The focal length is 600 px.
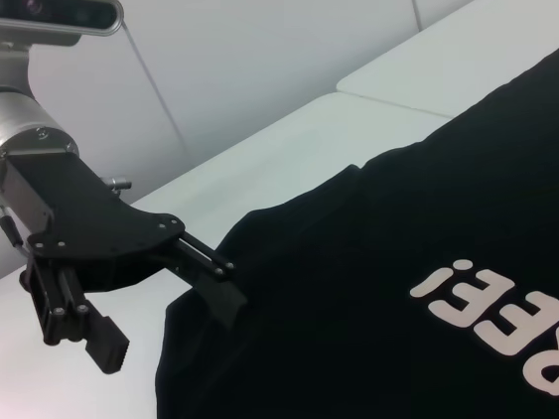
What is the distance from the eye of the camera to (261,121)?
84.8 centimetres

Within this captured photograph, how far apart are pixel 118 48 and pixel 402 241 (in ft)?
1.458

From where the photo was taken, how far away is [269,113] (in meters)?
0.849

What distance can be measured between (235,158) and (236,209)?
13.4 cm

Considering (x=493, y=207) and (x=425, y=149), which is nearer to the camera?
(x=493, y=207)

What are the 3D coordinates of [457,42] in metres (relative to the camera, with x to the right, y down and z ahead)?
(0.239, -0.225, 0.814)

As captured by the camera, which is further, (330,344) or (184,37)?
(184,37)

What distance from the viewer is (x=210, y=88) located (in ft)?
2.638

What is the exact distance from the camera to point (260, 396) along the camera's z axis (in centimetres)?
41.0

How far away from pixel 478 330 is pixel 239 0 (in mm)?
553

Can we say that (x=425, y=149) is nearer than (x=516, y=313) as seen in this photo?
No

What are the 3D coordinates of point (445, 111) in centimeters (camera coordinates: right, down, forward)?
(18.1, -10.7, 65.9)

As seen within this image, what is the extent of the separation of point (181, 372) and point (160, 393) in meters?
0.021

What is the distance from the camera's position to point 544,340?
36.2 centimetres

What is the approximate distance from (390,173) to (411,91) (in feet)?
0.621

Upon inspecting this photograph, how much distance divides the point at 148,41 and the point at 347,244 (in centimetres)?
40.0

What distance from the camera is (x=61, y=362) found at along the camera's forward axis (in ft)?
1.731

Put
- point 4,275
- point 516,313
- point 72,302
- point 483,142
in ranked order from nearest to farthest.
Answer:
1. point 72,302
2. point 516,313
3. point 483,142
4. point 4,275

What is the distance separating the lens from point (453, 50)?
795 millimetres

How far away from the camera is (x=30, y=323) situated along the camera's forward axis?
1.982 feet

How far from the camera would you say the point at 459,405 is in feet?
1.140

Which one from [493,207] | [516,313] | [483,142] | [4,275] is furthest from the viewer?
[4,275]

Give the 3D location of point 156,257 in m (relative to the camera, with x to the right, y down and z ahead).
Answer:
(-0.073, 0.029, 0.356)
